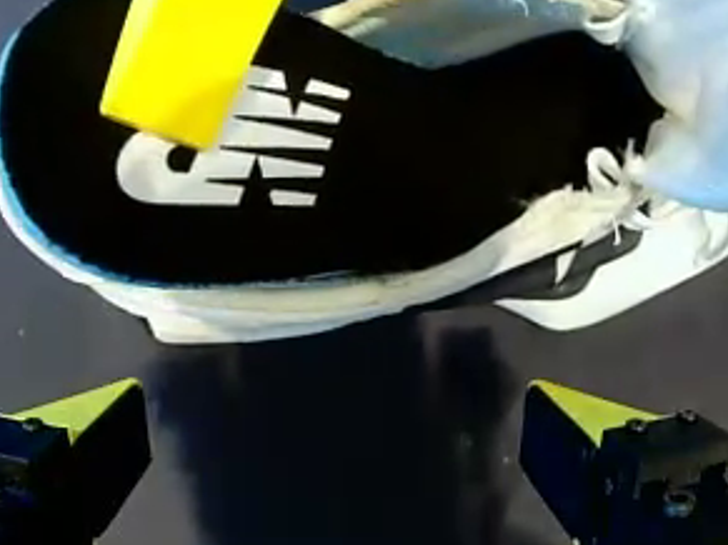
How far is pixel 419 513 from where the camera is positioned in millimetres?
199

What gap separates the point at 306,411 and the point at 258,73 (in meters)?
0.143

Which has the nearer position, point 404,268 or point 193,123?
point 193,123

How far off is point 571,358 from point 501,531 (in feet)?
0.258

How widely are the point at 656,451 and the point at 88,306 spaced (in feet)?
0.652

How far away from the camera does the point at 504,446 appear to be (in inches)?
8.00

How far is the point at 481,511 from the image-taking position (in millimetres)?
201

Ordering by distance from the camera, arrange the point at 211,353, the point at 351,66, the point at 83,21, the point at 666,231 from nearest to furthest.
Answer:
the point at 83,21 < the point at 351,66 < the point at 666,231 < the point at 211,353

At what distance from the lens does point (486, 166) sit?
0.111 meters

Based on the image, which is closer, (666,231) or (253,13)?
(253,13)

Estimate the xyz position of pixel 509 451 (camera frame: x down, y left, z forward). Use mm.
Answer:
(74, -59, 203)

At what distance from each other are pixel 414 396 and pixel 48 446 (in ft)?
0.493

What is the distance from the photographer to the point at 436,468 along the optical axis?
201mm

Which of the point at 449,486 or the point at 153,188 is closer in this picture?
the point at 153,188

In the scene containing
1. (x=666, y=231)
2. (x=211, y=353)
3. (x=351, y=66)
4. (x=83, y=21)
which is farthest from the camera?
(x=211, y=353)

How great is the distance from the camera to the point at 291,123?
3.61 inches

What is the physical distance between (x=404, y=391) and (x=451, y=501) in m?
0.052

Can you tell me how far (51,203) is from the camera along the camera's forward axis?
7.1 cm

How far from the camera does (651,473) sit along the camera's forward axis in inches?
2.76

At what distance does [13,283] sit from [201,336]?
9.1 centimetres

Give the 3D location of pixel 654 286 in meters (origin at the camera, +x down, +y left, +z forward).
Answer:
(0.009, -0.108, 0.177)

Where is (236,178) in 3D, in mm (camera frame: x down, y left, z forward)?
(-16, 22, 89)

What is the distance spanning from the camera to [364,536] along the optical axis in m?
0.196
